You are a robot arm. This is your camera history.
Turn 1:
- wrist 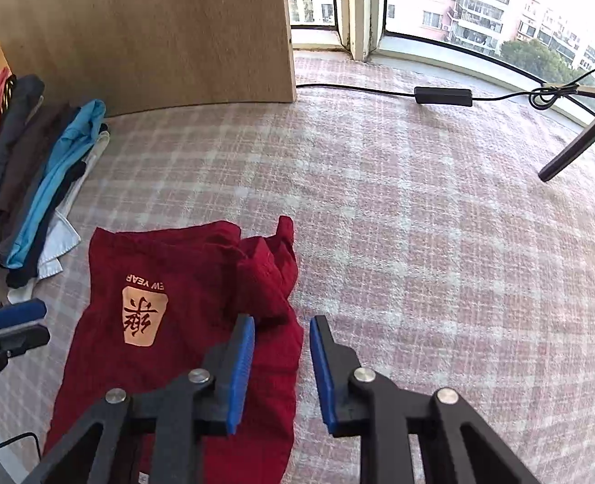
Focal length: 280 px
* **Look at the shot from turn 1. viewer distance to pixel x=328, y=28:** 31.1 cm.
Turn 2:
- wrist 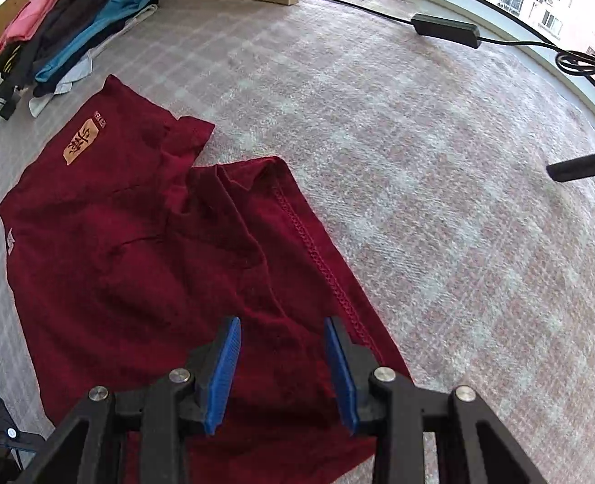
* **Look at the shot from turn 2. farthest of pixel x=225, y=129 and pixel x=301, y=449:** Pixel x=225, y=129.
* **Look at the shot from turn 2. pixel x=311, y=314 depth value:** 13.0 cm.
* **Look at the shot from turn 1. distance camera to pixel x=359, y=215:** 21.7 cm.
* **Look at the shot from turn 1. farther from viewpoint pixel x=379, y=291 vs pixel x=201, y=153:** Pixel x=201, y=153.
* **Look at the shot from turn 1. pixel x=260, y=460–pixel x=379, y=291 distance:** 14.5 cm.
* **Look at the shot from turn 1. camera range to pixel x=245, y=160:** 25.1 cm.
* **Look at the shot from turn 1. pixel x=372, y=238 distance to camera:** 20.9 cm.
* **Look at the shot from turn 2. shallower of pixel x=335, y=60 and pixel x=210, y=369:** Pixel x=210, y=369.
